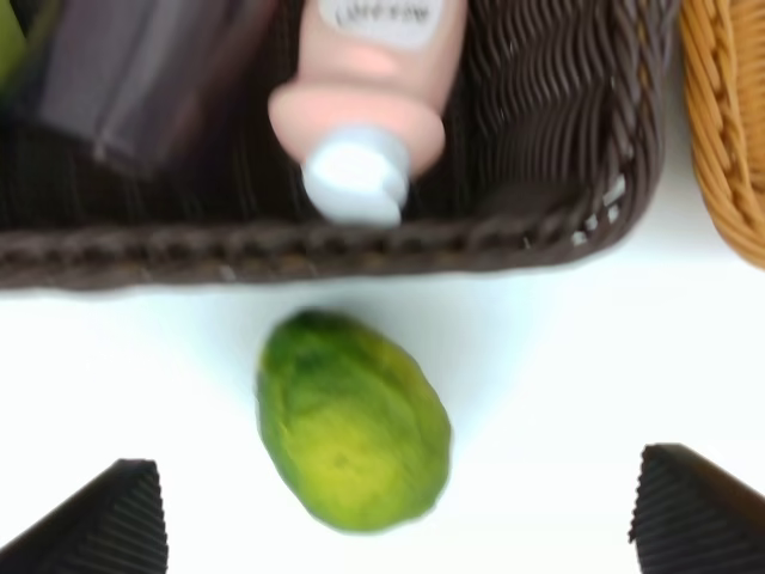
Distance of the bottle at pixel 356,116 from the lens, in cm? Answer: 18.2
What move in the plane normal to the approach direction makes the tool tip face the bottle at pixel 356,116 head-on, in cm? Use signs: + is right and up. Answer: (-1.1, 4.5)
